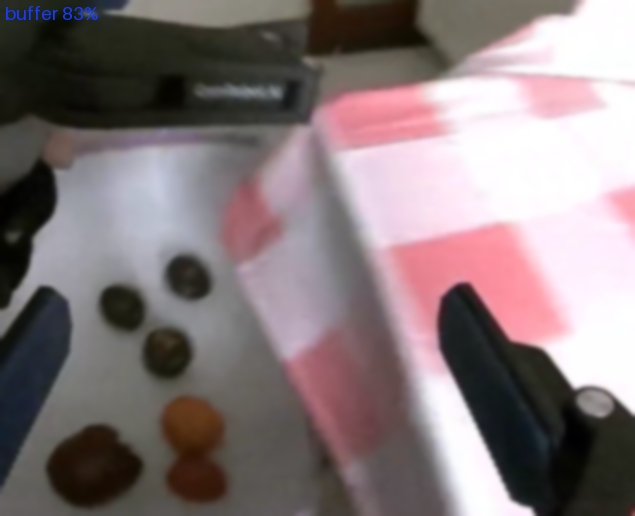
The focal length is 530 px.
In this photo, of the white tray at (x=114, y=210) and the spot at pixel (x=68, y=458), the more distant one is the white tray at (x=114, y=210).
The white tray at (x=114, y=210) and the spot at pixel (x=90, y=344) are 13.4 cm apart.
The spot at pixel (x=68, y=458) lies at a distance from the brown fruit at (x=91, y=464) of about 2.1 cm.
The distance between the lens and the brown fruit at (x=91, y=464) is 35.1 cm.
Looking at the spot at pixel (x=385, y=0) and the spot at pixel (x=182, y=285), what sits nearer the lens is the spot at pixel (x=182, y=285).
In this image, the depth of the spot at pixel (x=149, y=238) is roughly 50.7 cm.
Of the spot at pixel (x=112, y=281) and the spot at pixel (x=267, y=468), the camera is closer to the spot at pixel (x=267, y=468).
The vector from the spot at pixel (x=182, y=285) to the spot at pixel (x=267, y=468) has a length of 18.6 cm.
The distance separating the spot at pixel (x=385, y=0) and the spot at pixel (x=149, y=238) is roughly 142.3 cm.
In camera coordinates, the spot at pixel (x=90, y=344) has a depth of 44.0 cm.
